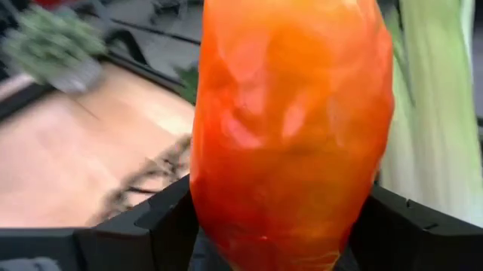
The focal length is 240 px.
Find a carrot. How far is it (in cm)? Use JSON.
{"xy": [290, 113], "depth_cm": 5.5}
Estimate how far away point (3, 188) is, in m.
0.354
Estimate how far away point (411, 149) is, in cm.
13.7
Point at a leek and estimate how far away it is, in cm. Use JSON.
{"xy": [437, 105], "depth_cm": 12.9}
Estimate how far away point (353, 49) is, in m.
0.054
